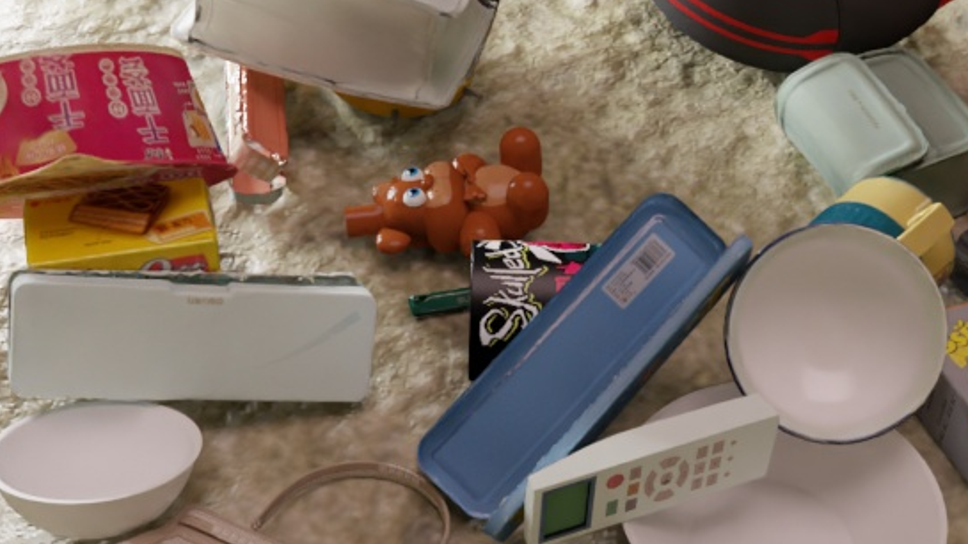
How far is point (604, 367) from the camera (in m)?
0.830
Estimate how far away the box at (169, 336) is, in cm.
90.3
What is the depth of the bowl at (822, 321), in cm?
89.0
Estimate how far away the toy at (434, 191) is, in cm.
102.8
